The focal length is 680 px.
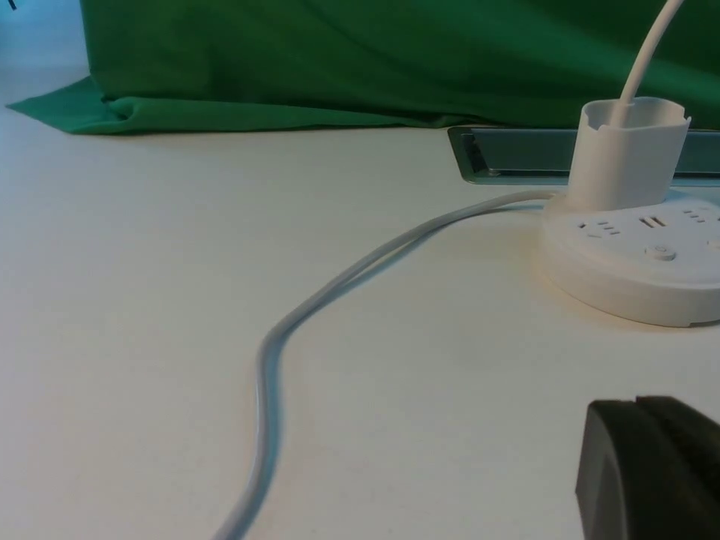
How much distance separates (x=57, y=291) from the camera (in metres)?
0.40

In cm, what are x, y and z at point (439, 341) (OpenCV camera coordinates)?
(4.3, 3.9, 36.2)

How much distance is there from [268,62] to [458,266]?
27.9 centimetres

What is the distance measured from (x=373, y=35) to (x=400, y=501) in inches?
16.49

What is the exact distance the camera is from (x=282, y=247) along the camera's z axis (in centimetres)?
44.0

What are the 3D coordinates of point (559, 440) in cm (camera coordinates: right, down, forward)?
(9.0, 7.7, 30.3)

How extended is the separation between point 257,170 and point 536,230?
22.0 centimetres

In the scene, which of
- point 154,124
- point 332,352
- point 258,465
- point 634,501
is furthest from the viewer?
point 154,124

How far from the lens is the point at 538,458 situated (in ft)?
0.97

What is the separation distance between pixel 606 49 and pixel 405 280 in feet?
1.04

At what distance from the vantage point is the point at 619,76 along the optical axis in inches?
22.94

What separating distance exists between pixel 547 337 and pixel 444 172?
21.0 centimetres

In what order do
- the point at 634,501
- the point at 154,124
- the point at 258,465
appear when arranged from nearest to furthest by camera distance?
1. the point at 634,501
2. the point at 258,465
3. the point at 154,124

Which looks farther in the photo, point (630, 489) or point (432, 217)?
point (432, 217)

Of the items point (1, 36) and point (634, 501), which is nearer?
point (634, 501)

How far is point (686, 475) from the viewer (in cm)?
9.3

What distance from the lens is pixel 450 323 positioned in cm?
37.5

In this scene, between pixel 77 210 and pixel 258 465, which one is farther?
pixel 77 210

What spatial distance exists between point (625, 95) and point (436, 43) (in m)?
0.21

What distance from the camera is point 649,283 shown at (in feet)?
1.18

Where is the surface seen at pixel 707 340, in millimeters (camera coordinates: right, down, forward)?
(189, 39, 364)

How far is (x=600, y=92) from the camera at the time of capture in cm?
59.3

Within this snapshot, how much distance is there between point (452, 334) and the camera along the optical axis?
1.204 feet
